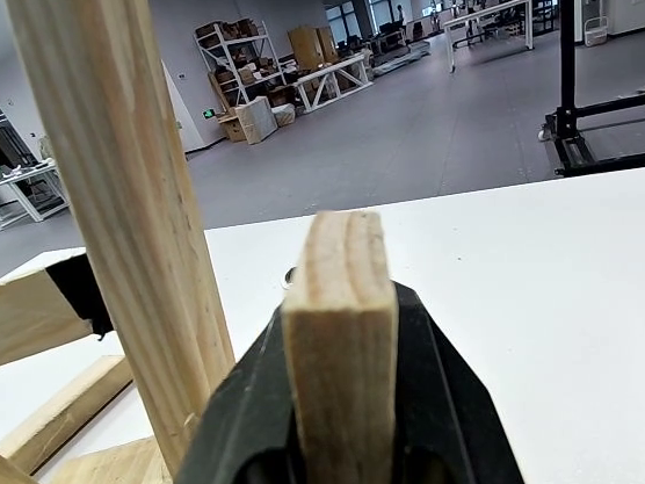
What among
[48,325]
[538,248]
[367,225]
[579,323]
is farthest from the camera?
[538,248]

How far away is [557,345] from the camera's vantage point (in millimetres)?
186

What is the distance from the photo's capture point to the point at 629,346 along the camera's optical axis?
0.559ft

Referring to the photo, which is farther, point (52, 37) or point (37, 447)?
point (37, 447)

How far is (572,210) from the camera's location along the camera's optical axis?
0.932 feet

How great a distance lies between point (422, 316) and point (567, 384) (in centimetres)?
15.0

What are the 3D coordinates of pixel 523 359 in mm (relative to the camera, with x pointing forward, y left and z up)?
(186, -112, -65)

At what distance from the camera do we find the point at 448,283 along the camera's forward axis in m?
0.259

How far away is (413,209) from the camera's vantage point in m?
0.379

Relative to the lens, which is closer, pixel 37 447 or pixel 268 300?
pixel 37 447

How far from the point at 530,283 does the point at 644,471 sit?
0.125 metres

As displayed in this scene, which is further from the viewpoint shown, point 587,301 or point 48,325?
point 587,301

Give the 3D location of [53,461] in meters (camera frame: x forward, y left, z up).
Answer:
(0.234, 0.179, -0.147)

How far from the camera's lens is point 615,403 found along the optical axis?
149 millimetres

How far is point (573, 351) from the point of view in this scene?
0.589 ft

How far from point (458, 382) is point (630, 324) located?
0.187m

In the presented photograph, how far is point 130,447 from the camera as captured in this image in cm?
19.9

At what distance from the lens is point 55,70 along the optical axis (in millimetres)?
81

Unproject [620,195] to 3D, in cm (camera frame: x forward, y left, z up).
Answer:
(28.1, -24.5, 3.8)

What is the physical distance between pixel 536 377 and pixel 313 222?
16.8cm

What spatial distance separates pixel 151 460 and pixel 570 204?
0.354 m

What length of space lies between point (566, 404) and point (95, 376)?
308 mm

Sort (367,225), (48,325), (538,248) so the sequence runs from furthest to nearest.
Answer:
(538,248), (48,325), (367,225)
